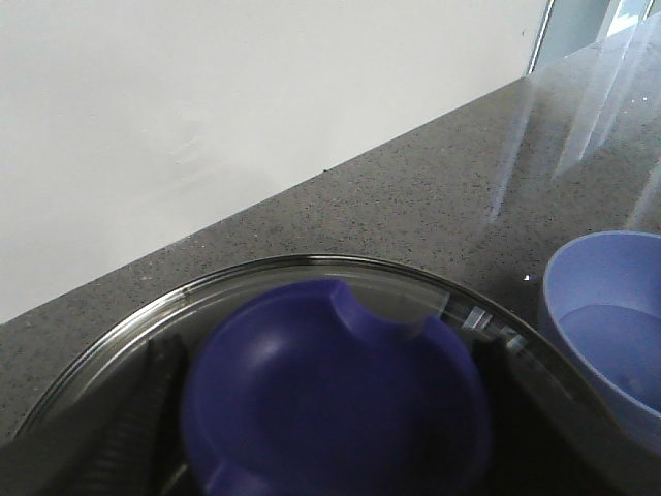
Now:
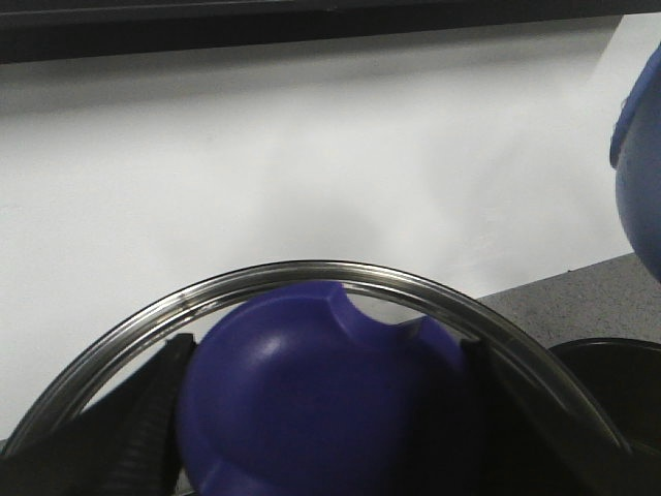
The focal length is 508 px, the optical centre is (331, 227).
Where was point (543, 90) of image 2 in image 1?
out of view
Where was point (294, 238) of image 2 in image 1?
out of view
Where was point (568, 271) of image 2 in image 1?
[324, 171]
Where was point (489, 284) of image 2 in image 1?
[223, 205]
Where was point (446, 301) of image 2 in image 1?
moved
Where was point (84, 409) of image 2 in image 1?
on the gripper
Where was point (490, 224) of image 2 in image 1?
[190, 125]
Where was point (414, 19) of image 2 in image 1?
out of view
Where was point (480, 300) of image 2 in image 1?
[214, 226]
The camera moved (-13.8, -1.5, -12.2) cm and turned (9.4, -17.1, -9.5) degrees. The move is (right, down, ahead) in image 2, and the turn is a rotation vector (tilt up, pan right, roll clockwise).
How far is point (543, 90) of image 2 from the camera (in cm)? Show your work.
Match in image 1: out of view, so can't triangulate
Depth ≈ 45.0 cm
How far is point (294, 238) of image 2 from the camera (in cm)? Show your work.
Match in image 1: out of view, so can't triangulate
Depth ≈ 42.2 cm
